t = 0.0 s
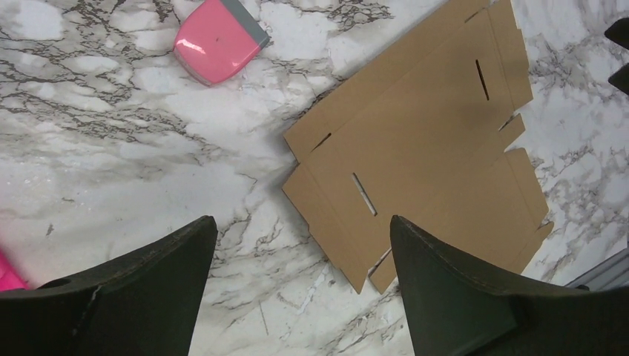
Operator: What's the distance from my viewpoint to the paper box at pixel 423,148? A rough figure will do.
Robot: 0.32 m.
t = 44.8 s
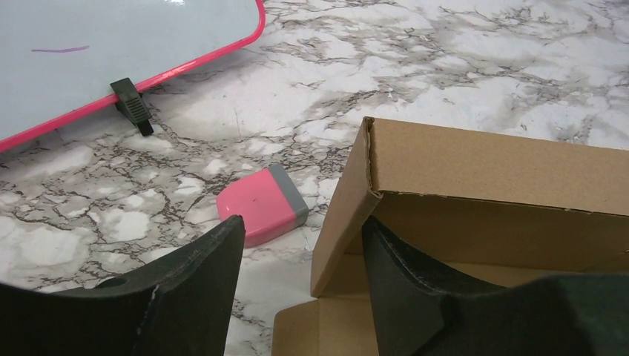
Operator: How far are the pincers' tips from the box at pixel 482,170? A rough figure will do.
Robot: 0.08 m.
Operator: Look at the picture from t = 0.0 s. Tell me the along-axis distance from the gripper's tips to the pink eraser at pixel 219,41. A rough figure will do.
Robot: 0.11 m.
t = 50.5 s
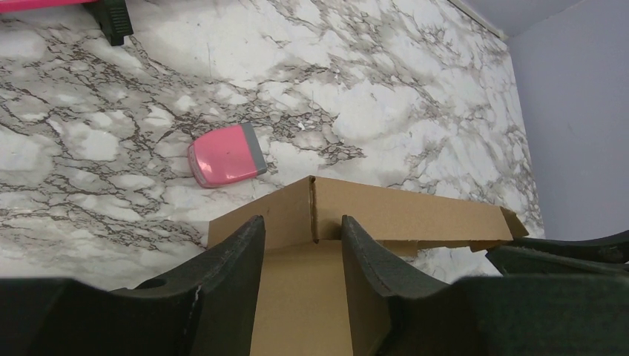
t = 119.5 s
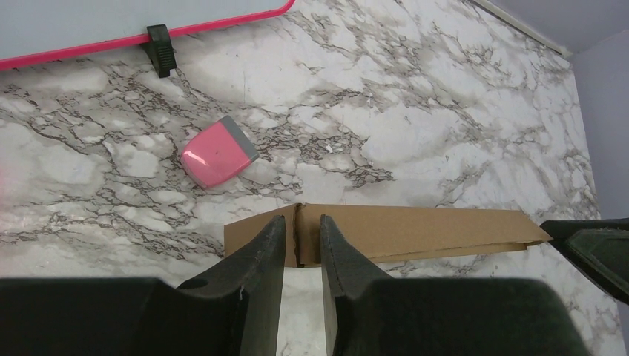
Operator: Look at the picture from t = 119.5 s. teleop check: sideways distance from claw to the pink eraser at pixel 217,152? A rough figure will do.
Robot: Left: 0.07 m.
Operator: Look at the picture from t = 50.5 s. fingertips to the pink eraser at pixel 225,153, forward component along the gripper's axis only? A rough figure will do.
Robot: 0.09 m.
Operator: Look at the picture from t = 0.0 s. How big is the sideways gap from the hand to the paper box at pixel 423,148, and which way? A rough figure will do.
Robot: Right: 0.11 m.
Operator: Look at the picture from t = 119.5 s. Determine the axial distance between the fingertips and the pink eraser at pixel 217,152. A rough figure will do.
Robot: 0.10 m.
